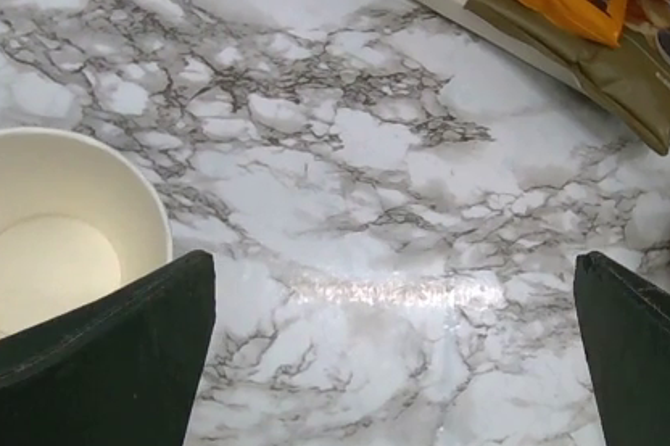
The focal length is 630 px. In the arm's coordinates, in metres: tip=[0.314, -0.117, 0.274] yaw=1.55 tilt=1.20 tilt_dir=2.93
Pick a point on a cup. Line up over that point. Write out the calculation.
Cup: at (39, 253)
Going straight down, the gripper lands at: (219, 330)
Error right in the picture ≈ -0.099 m
Error up in the picture ≈ 0.036 m
Picture right, in the arm's axes = (cos(yaw), sin(yaw)) = (cos(1.55), sin(1.55)) = (0.021, 1.000)
Picture up, in the arm's axes = (-sin(yaw), cos(yaw)) = (-1.000, 0.021)
Move = error right · picture right + error up · picture up = -0.099 · (0.021, 1.000) + 0.036 · (-1.000, 0.021) = (-0.038, -0.098) m
New position = tip + move = (0.314, -0.117) + (-0.038, -0.098) = (0.276, -0.215) m
Distance to move = √((-0.038)² + (-0.098)²) = 0.105 m
Lined up before moving (within 0.02 m)? 0.105 ≥ 0.02, so no
